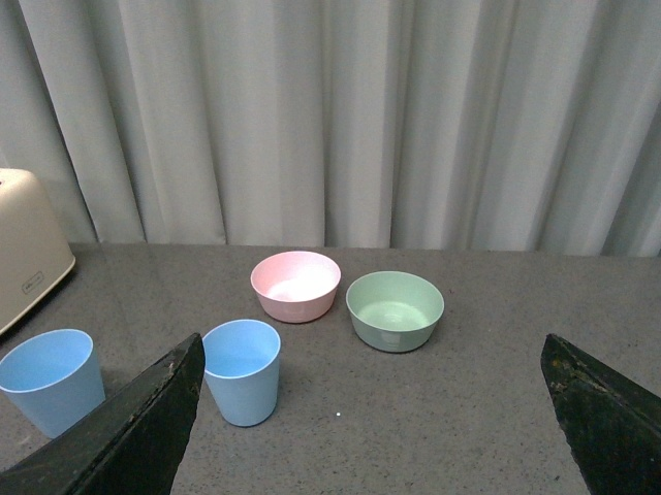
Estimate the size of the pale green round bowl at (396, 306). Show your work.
True size: about 11.4 cm
Edge pixels: (350, 311), (442, 311)
Size in the image = 442 - 350 = 92 px
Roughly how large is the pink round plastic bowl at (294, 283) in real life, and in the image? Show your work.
True size: about 11.2 cm
Edge pixels: (253, 286), (336, 286)
Size in the image = 336 - 253 = 83 px
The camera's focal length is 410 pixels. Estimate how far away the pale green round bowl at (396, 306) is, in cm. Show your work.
Distance = focal length * true size / size in the image = 410 * 11.4 / 92 = 50.8 cm
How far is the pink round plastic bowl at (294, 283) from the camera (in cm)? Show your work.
Distance = focal length * true size / size in the image = 410 * 11.2 / 83 = 55.3 cm
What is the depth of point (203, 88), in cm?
58.8
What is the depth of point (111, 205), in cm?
67.2
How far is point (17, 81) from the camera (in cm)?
56.9
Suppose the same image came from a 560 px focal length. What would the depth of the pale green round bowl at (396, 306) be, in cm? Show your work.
Distance = focal length * true size / size in the image = 560 * 11.4 / 92 = 69.4 cm
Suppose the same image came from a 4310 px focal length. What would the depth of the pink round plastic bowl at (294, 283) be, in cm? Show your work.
Distance = focal length * true size / size in the image = 4310 * 11.2 / 83 = 581.6 cm
